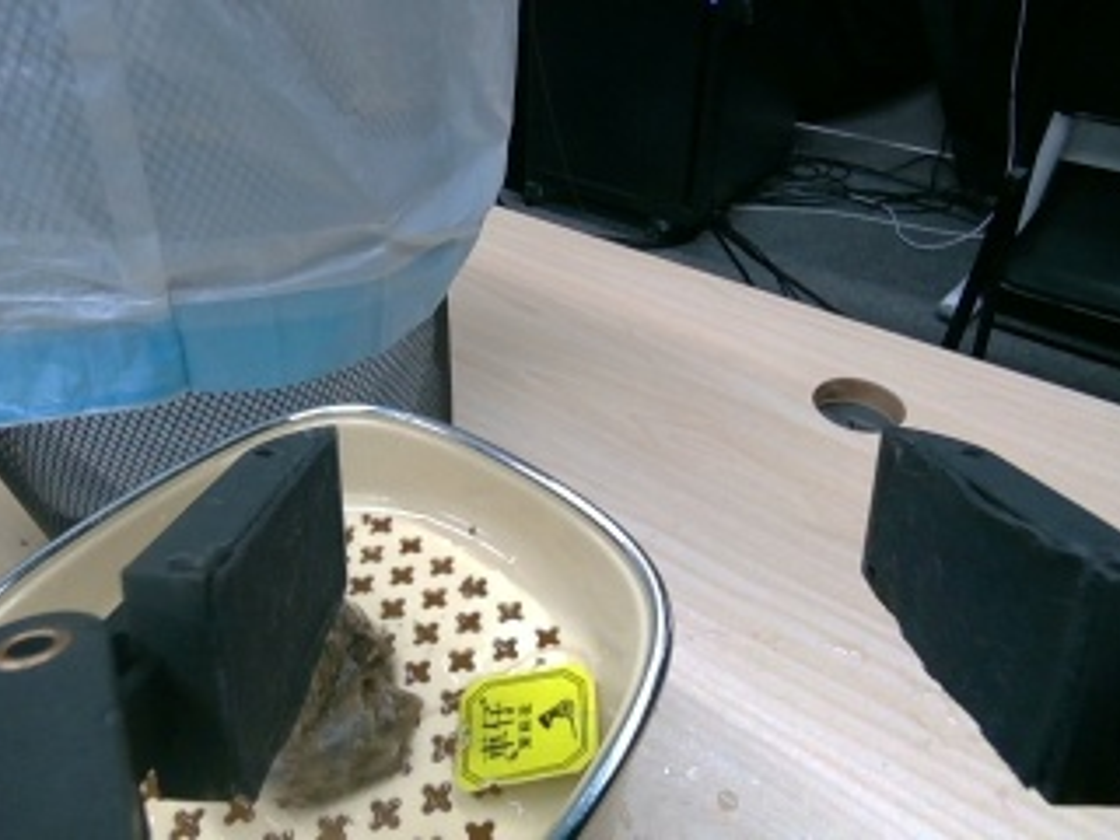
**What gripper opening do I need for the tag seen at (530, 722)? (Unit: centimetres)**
3.0 centimetres or so.

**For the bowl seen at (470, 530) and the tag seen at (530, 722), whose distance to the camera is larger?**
The bowl is deeper.

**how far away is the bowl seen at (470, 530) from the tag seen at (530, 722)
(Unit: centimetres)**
That's roughly 6.4 centimetres.

